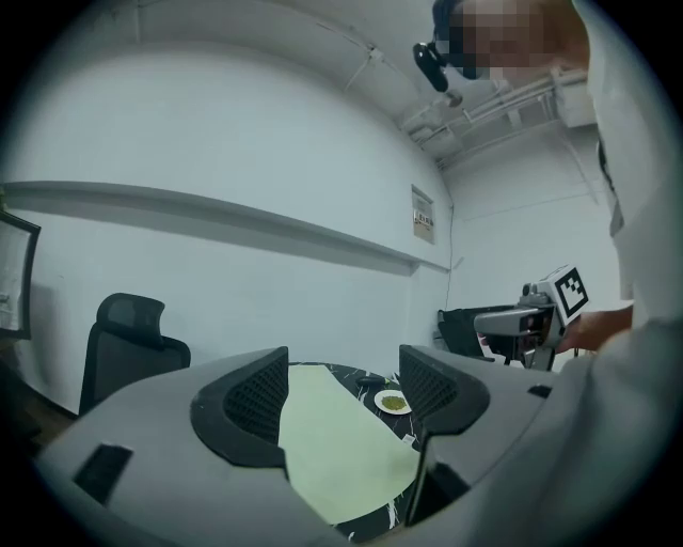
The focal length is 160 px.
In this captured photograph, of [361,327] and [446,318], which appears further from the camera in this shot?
[446,318]

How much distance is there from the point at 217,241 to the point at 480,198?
2627mm

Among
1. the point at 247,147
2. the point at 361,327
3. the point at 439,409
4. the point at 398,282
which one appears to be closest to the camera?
the point at 439,409

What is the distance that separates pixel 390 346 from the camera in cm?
130.9

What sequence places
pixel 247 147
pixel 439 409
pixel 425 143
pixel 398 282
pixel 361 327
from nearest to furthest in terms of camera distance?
pixel 439 409
pixel 247 147
pixel 361 327
pixel 398 282
pixel 425 143

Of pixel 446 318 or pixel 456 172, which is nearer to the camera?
pixel 446 318

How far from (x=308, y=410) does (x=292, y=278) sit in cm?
65.2

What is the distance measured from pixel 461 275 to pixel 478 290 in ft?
0.86

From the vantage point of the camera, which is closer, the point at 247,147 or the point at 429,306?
the point at 247,147

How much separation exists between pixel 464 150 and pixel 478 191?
66.0cm

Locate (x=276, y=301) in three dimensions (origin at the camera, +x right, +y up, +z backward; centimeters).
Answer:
(-37.3, -16.6, -83.7)

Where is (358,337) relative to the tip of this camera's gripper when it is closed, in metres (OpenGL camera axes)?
(0.088, -0.422, -1.007)

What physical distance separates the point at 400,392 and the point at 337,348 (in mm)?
549

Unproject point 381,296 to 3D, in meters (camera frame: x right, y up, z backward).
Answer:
(0.293, -0.198, -1.259)

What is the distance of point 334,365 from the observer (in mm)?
803

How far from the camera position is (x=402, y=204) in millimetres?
1286

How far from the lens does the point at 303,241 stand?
93.6cm

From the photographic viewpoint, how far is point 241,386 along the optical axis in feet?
0.16

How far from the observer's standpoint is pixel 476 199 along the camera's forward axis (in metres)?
1.60

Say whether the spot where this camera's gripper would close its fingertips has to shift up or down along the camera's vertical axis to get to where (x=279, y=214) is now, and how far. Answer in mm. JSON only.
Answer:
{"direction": "up", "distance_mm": 337}

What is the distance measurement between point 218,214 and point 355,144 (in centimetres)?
106.8

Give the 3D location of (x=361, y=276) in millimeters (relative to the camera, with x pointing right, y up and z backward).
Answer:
(119, -32, -1156)

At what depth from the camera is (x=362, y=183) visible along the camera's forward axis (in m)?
1.04

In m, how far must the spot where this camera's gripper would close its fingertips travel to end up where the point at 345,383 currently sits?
0.69

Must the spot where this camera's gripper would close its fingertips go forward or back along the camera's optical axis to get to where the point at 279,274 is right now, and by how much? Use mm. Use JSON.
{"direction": "forward", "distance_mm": 741}

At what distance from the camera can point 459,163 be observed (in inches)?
70.86

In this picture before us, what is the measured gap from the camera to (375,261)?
1238 mm
